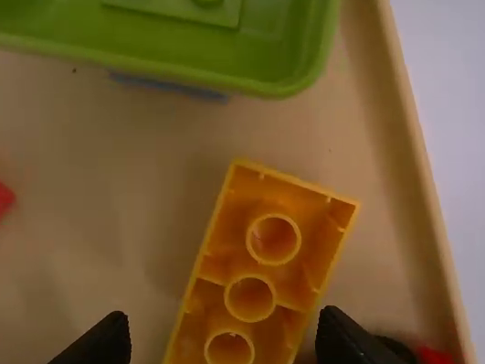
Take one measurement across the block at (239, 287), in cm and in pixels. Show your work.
Real size ~ 3.2 cm
Edges: (193, 270), (310, 313)
Size in the image = sqrt((310 - 193)**2 + (313 - 270)**2) = 125 px
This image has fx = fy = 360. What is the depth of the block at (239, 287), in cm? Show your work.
Distance from the camera = focal length * real size / size in the image = 360 * 3.2 / 125 = 9.2 cm
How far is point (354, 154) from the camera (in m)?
0.103
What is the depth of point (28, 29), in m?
0.082
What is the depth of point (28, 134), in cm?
10.9
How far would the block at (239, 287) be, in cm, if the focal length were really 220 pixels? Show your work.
Distance from the camera = focal length * real size / size in the image = 220 * 3.2 / 125 = 5.6 cm
